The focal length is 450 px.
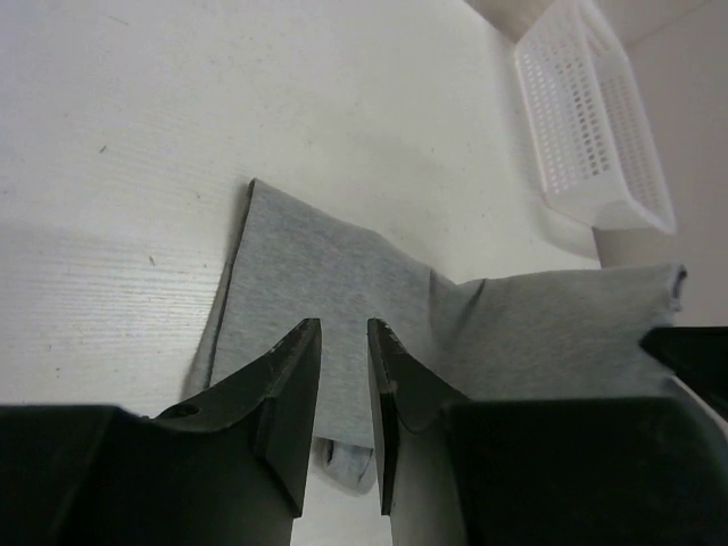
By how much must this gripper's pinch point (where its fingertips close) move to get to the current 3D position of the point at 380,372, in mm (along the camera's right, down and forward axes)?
(10, 4, -49)

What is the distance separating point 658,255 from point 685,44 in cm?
33.8

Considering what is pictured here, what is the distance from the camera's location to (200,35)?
0.295 m

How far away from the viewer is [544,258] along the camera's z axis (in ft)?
1.864

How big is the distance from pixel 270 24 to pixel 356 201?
5.98 inches

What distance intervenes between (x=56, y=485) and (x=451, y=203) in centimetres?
44.6

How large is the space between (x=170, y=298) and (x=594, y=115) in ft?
1.805

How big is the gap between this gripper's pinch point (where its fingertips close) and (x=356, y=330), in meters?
0.175

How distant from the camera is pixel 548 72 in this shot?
0.612 metres

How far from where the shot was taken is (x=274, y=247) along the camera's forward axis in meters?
0.292

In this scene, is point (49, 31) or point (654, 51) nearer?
point (49, 31)

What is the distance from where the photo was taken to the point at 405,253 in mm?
383

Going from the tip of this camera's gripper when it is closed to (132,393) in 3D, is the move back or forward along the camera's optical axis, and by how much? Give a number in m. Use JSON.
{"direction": "forward", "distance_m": 0.068}

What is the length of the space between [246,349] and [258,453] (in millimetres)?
195

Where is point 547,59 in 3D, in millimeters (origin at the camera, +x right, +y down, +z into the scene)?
(269, -307, 615)

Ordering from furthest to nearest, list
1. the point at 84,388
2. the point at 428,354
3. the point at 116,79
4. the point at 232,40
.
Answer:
the point at 428,354, the point at 232,40, the point at 116,79, the point at 84,388

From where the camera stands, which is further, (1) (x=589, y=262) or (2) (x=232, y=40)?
(1) (x=589, y=262)

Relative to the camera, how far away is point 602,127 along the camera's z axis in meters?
0.541

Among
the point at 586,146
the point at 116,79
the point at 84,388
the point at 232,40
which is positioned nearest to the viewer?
the point at 84,388

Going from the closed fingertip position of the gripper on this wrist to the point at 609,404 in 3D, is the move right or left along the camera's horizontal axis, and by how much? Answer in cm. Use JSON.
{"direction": "right", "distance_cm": 2.4}

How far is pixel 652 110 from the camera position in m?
0.730

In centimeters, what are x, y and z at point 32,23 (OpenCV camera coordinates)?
(-16.7, -13.3, 22.8)

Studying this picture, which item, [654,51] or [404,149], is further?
[654,51]

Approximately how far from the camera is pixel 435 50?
50.7cm

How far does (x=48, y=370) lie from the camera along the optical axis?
0.197 metres

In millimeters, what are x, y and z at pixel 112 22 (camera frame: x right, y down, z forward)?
(-142, -150, 256)

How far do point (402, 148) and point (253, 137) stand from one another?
162mm
